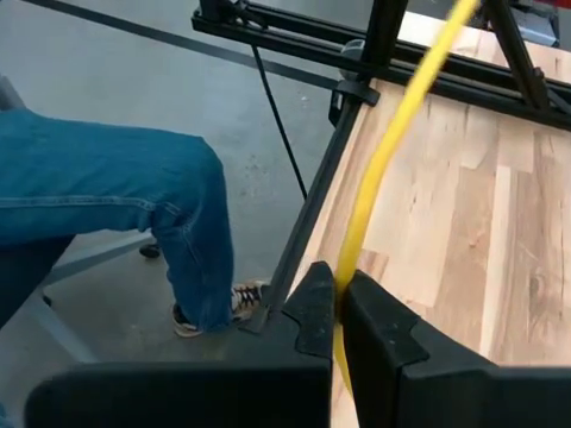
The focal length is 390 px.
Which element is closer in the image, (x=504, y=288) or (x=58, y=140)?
(x=504, y=288)

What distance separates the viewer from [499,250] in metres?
0.404

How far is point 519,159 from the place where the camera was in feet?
1.546

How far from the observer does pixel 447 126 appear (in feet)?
1.636

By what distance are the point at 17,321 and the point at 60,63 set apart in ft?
3.761

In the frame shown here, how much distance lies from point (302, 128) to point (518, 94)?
1041 millimetres

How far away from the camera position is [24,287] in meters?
0.697

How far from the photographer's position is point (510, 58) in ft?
1.493

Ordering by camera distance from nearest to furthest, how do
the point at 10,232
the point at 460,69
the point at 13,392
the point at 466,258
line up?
1. the point at 466,258
2. the point at 460,69
3. the point at 10,232
4. the point at 13,392

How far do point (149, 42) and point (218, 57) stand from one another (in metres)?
0.337

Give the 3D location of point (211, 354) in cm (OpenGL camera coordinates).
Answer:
(-19.7, -37.6, -103.3)

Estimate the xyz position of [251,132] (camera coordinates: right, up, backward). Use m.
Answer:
(-0.129, 0.313, -1.494)

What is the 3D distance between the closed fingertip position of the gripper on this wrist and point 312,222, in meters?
0.310

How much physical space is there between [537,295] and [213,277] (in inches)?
22.04

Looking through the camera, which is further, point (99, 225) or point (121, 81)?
point (121, 81)

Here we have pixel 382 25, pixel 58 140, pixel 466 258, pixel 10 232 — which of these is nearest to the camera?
pixel 466 258

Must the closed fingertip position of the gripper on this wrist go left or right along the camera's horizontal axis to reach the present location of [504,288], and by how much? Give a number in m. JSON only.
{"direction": "right", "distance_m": 0.208}

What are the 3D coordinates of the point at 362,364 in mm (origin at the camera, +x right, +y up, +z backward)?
(16, -31, -79)

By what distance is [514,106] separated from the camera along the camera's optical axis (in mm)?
502

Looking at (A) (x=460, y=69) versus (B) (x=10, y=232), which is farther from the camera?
(B) (x=10, y=232)

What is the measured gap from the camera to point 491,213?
1.406 feet

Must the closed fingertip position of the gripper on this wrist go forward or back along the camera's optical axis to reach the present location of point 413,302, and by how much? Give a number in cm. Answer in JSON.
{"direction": "forward", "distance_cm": 26.3}

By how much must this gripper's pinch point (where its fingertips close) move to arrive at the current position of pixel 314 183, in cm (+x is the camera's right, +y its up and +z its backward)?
(1.9, 5.4, -33.8)

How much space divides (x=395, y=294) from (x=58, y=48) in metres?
1.943

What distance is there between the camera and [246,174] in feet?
4.557

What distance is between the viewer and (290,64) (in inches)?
67.51

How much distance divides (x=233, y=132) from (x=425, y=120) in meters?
1.081
